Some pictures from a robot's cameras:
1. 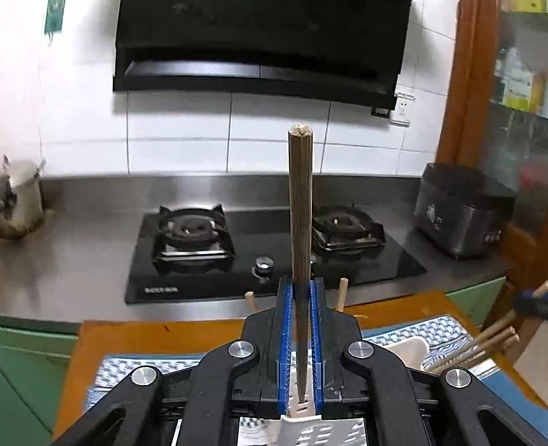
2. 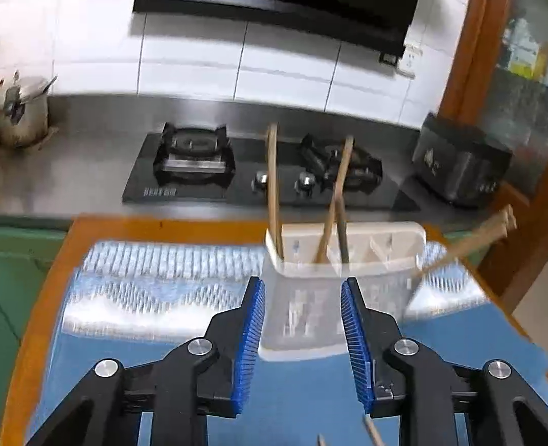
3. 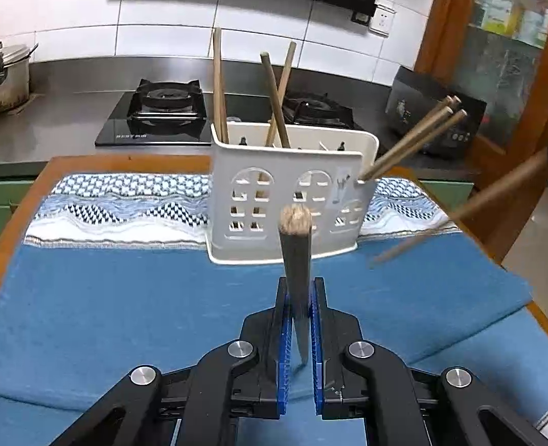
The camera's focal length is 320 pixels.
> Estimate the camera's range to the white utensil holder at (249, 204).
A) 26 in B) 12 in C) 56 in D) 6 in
B
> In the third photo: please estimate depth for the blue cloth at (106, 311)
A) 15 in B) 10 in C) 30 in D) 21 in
B
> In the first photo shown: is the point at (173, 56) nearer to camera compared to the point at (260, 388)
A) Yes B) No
B
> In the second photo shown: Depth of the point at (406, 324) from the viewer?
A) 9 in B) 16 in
B
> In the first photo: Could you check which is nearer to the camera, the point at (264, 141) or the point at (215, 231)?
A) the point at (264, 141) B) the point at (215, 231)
B
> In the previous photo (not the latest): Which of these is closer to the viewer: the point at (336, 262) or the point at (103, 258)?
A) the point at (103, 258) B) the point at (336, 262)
B
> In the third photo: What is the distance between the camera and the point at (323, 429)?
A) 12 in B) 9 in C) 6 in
B
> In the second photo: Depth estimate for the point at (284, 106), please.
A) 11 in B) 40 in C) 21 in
B
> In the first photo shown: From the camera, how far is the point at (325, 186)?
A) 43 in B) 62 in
A
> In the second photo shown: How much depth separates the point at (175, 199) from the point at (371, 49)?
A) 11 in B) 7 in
A
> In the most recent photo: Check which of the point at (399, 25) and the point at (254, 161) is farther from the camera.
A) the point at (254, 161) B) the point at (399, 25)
B
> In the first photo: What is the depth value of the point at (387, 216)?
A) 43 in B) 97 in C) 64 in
A
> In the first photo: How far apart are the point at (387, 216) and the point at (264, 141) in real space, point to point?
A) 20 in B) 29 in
A
